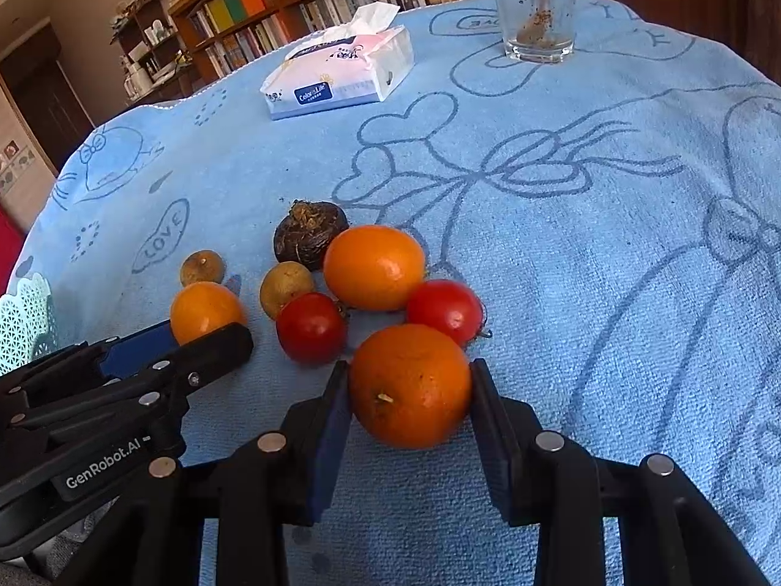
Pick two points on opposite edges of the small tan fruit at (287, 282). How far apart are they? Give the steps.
Physical size ≈ 2.6 cm
Edge pixels: (260, 303), (307, 268)
Size in the image = √((307 − 260)² + (303 − 268)²) = 59 px
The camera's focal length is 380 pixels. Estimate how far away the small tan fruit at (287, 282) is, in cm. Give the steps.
Depth = focal length × physical size / size in the image = 380 × 2.6 / 59 = 16.7 cm
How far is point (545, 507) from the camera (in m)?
0.060
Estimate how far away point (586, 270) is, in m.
0.142
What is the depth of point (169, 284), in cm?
22.0
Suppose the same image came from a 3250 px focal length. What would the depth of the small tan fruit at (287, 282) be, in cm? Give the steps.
Depth = focal length × physical size / size in the image = 3250 × 2.6 / 59 = 143.2 cm
